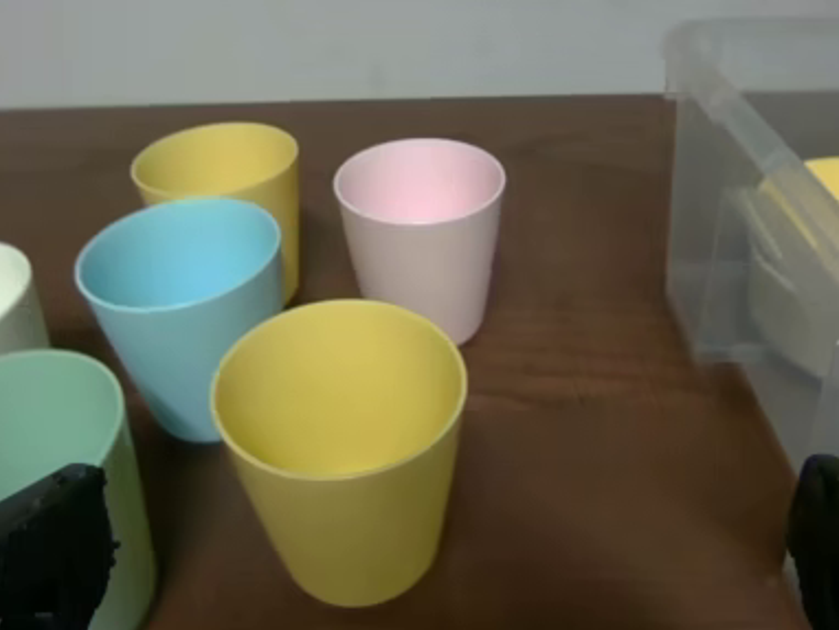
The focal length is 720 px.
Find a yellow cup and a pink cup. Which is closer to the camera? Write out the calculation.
Yellow cup: pixel (339, 387), depth ~ 25.4 cm
Pink cup: pixel (418, 187), depth ~ 35.3 cm
Compare the depths: 25.4 < 35.3
Answer: yellow cup
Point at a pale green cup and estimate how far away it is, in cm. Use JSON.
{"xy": [23, 415], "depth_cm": 23.4}
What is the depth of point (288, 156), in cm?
35.7
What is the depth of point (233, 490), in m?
0.286
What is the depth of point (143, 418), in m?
0.318
